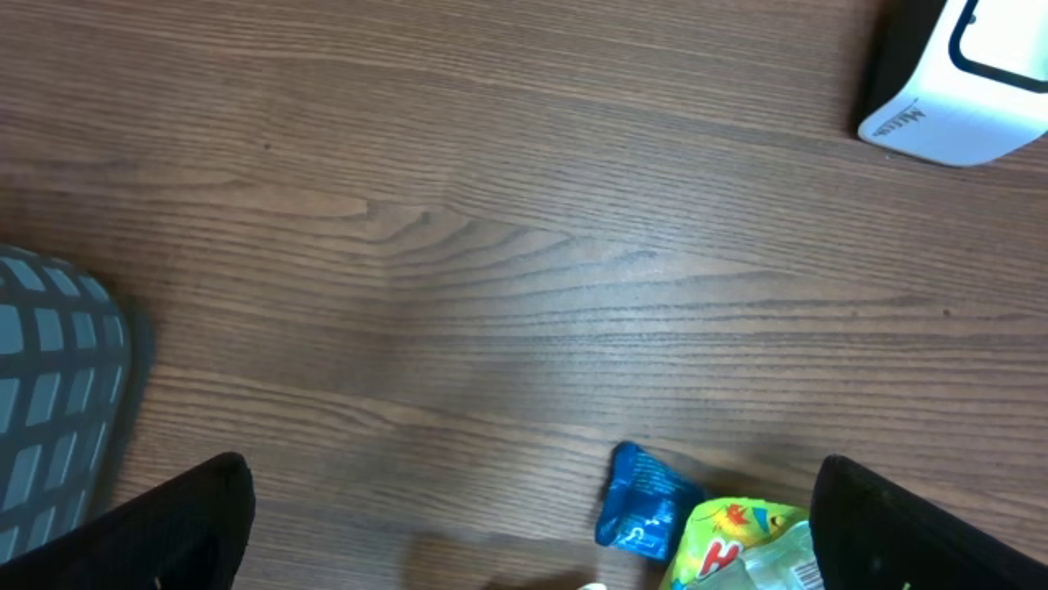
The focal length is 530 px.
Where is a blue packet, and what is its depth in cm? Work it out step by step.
Location: (652, 499)
Edges: (639, 553), (662, 462)
Size in pixels = √((662 − 639)² + (553 − 462)²) = 94 px
Actual size ≈ 5.3 cm
Distance from the camera = focal length × actual size ÷ size in pixels = 530 × 5.3 ÷ 94 = 29.9 cm
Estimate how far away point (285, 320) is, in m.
0.33
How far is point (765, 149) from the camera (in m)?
0.35
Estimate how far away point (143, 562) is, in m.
0.07
